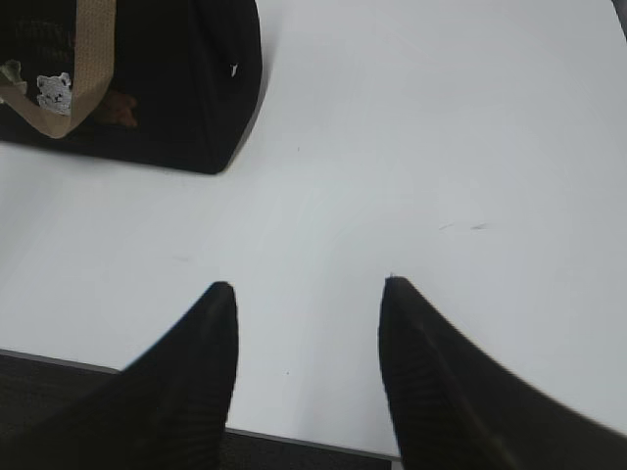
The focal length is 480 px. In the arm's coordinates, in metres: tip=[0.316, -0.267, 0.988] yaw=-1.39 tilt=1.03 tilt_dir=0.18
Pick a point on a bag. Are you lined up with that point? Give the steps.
Bag: pixel (147, 89)
Going straight down, the gripper lands at: (306, 455)
Gap right in the image ≈ -0.117 m
Gap up in the image ≈ 0.239 m
Image right, in the arm's axes = (cos(yaw), sin(yaw)) = (cos(-1.39), sin(-1.39)) = (0.180, -0.984)
Image up, in the arm's axes = (-sin(yaw), cos(yaw)) = (0.984, 0.180)
Move = gap right × image right + gap up × image up = -0.117 × (0.180, -0.984) + 0.239 × (0.984, 0.180) = (0.214, 0.158) m
Target = tip + move = (0.316, -0.267) + (0.214, 0.158) = (0.530, -0.109) m
Length of the move = √(0.214² + 0.158²) = 0.266 m
Lined up (within 0.02 m)? 0.266 ≥ 0.02, so no
